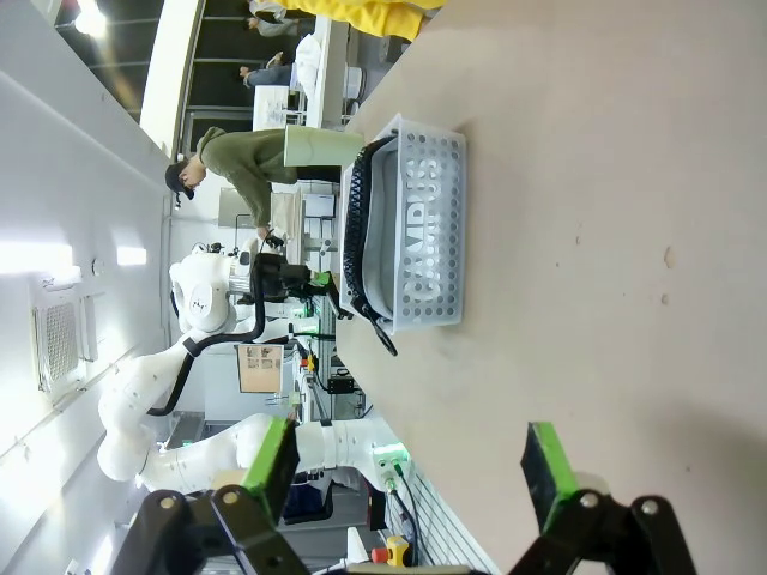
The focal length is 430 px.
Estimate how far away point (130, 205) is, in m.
3.55
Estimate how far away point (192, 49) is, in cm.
420.0
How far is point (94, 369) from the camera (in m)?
2.78
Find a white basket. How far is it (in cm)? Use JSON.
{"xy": [416, 227], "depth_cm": 42.6}
